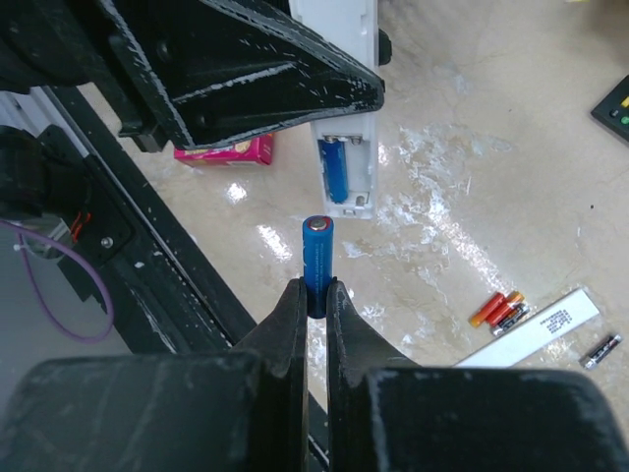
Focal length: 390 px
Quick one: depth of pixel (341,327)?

Pixel (341,327) appears at a camera distance of 95 mm.

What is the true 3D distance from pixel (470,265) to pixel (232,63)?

The vector from pixel (470,265) to pixel (232,63) has a length of 330 mm.

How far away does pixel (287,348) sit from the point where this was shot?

Pixel (287,348) has a depth from the camera of 82 mm.

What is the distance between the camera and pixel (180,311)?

In camera coordinates, pixel (180,311) has a depth of 468 mm.

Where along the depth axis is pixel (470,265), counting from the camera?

Relative to the camera, pixel (470,265) sits at a depth of 400 mm.

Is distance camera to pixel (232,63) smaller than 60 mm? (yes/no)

No.

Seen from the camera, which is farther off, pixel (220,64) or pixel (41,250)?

Ranking pixel (220,64) and pixel (41,250) by depth, the farther comes out as pixel (41,250).

